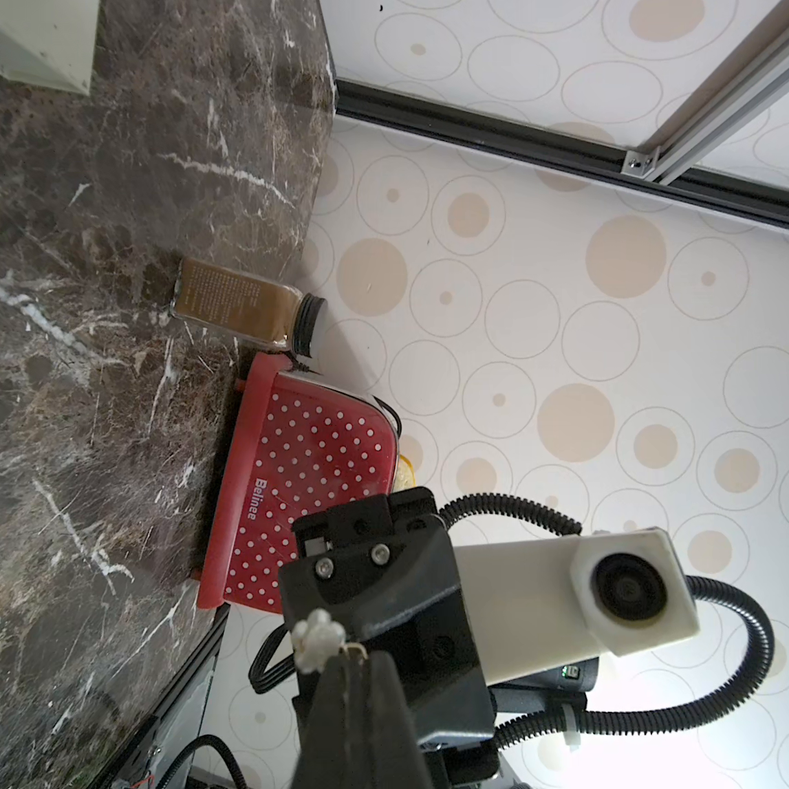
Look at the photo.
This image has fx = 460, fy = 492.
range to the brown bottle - 32.1 cm.
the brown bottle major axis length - 10.2 cm.
